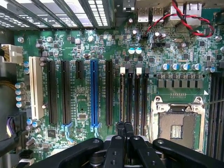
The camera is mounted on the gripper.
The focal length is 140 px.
Q1. How far into the scene is the empty processor socket located at (177, 129), counting from the camera?
A1. 195 mm

Q2. Along the viewing direction, how far away is the surface at (210, 41)?
A2. 183 mm

Q3. Which object has the greater depth, the surface at (96, 102) or the surface at (49, 7)?
A3. the surface at (96, 102)

Q4. The green motherboard located at (84, 101) — depth?
A4. 199 mm

